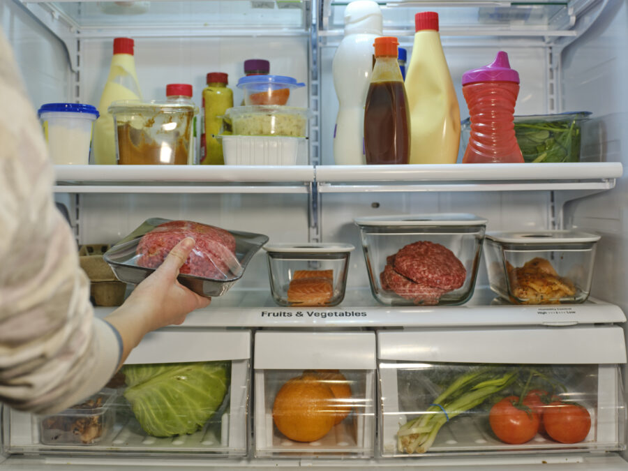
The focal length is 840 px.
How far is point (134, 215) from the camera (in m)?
1.279
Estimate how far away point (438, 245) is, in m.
1.096
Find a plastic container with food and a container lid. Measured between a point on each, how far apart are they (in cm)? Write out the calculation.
Plastic container with food: at (201, 262), depth: about 101.0 cm
Container lid: at (421, 220), depth: about 110.2 cm
Offset across the image: about 28.2 cm
Depth offset = 110.2 - 101.0 = 9.2 cm
Total distance = sqrt(offset across the image^2 + depth offset^2) = sqrt(28.2^2 + 9.2^2) = 29.7 cm
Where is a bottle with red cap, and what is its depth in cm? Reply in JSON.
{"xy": [432, 96], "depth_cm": 113.4}
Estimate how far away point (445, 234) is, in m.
1.092
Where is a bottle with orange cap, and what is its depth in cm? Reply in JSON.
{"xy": [386, 109], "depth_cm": 108.7}
